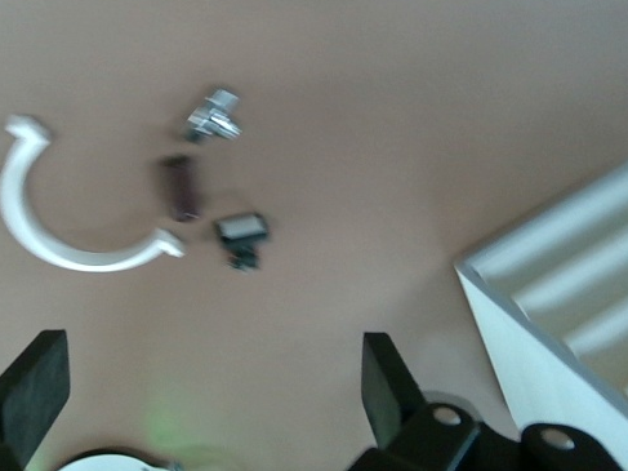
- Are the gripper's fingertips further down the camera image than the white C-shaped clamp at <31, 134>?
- yes
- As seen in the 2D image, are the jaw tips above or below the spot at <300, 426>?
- above
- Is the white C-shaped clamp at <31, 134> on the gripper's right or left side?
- left
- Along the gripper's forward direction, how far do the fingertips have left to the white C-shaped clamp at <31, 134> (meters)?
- around 0.272 m
